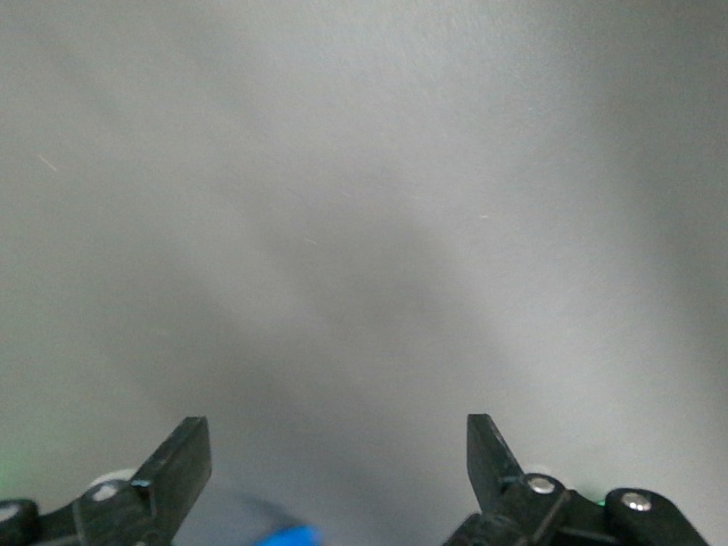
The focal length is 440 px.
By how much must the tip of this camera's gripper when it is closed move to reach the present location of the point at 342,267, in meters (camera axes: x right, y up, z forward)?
(-0.009, 0.070, 0.192)

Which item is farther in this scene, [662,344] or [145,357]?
[145,357]

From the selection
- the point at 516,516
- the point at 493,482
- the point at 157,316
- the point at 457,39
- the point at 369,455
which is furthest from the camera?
the point at 369,455

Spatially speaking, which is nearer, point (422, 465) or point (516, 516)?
point (516, 516)

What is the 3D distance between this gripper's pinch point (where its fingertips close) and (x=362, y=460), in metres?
0.282

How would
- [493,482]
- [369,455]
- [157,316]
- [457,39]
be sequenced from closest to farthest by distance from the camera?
[493,482] → [457,39] → [157,316] → [369,455]

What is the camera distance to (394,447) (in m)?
0.415

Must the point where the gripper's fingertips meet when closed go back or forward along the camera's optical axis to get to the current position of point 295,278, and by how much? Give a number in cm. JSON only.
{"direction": "forward", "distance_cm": 19.8}

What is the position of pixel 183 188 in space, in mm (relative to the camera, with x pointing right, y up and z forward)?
(-143, 70, 342)

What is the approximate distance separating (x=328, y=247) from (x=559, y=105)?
0.642ft

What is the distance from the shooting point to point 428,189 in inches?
12.99

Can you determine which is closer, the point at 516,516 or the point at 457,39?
the point at 516,516

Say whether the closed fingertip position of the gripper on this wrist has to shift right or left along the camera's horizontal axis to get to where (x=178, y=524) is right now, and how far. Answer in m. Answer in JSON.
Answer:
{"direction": "left", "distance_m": 0.044}

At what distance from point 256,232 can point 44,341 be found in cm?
23.2

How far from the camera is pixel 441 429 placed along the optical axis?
405 mm

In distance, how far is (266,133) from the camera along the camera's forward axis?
0.323m

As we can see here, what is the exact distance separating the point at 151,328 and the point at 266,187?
0.553 ft

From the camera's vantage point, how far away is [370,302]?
36.5 cm

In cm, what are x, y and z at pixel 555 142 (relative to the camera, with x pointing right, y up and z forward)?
(13.4, 9.6, 31.2)

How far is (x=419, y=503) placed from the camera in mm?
437

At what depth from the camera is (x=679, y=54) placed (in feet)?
0.944

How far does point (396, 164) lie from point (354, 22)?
9.8cm

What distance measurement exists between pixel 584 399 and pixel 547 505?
32.8 cm

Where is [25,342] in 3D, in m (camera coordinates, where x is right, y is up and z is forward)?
(-0.314, -0.060, 0.401)

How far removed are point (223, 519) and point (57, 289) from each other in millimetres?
284

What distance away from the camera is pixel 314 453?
1.391 feet

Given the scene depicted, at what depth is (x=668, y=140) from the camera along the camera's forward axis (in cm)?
30.7
